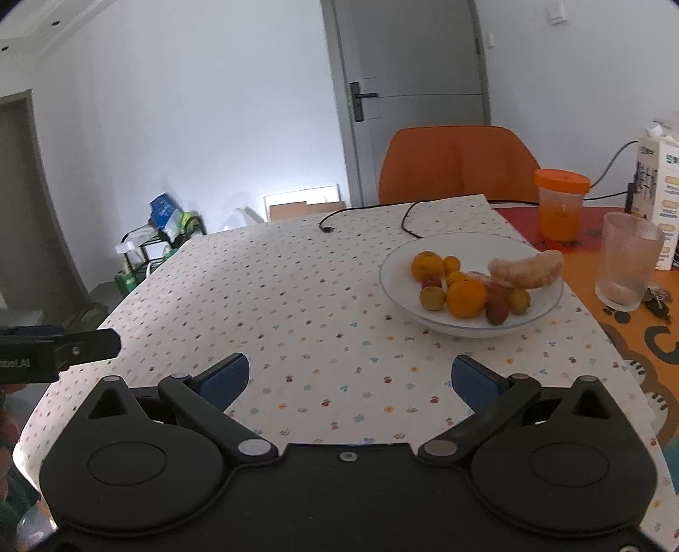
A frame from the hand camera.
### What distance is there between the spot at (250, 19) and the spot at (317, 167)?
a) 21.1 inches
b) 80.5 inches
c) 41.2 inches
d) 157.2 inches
c) 41.2 inches

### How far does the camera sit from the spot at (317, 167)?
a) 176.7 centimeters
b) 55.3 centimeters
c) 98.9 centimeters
a) 176.7 centimeters

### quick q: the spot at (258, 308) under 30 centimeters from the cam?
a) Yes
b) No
b) No

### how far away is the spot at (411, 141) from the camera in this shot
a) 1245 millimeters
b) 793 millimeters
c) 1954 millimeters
b) 793 millimeters

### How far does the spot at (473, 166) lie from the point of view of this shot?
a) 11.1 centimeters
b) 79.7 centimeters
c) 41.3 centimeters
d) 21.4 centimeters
b) 79.7 centimeters

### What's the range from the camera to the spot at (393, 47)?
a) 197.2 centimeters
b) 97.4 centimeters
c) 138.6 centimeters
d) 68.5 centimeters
c) 138.6 centimeters

